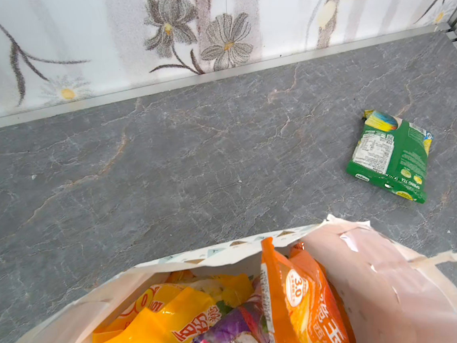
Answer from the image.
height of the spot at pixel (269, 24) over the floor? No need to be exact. 0.05m
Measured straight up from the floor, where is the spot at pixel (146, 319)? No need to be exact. 0.19m
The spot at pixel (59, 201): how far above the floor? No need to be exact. 0.00m
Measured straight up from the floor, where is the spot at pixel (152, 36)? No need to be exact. 0.06m
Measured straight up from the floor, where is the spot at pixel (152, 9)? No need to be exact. 0.10m
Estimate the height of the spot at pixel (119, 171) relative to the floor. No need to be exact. 0.00m
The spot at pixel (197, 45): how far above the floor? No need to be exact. 0.03m
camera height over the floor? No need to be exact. 0.40m
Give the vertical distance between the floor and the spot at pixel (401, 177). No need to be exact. 0.03m
